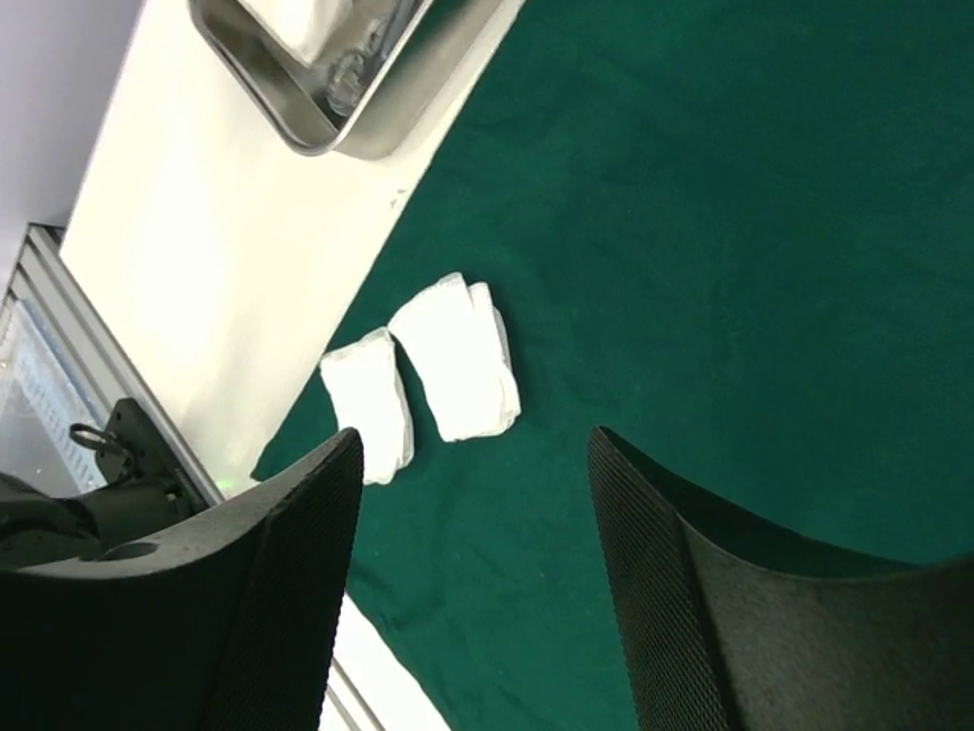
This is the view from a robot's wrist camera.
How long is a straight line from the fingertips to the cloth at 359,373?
Approx. 178 millimeters

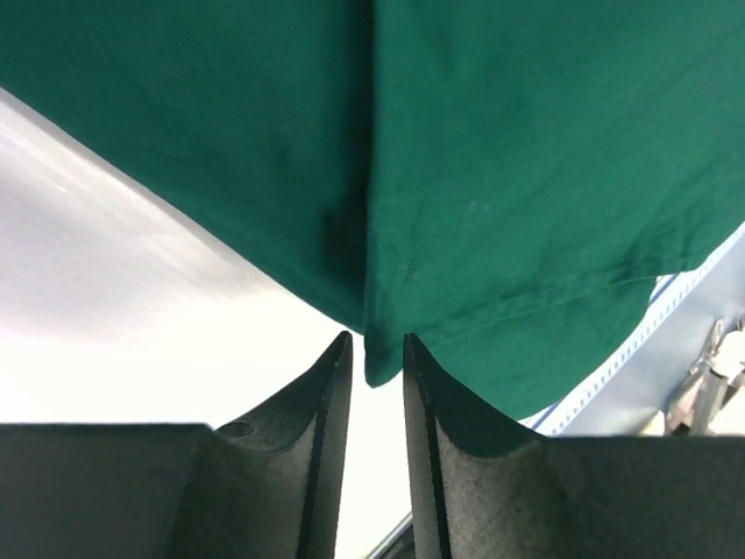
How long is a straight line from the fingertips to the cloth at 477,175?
Approx. 74 millimeters

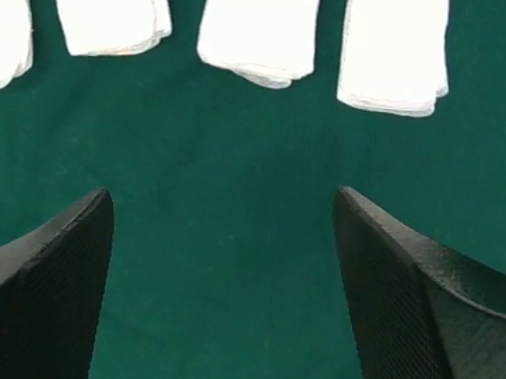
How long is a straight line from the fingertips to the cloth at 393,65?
Approx. 146 millimeters

